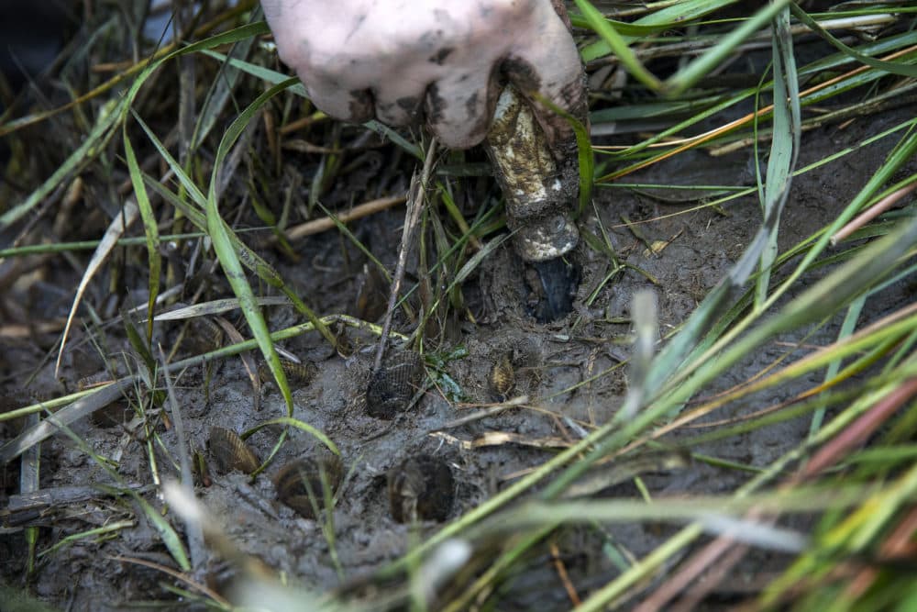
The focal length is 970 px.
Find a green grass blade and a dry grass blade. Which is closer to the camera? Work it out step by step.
Green grass blade: pixel (779, 146), depth ≈ 27.9 cm
Dry grass blade: pixel (98, 262), depth ≈ 33.9 cm
Comparison: 27.9 < 33.9
Closer: green grass blade
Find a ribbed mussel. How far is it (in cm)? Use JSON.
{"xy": [394, 384], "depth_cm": 28.7}
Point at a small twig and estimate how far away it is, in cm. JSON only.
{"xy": [406, 243], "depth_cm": 29.7}
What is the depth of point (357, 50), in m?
0.25
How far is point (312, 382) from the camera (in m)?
0.31
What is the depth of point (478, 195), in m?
0.33
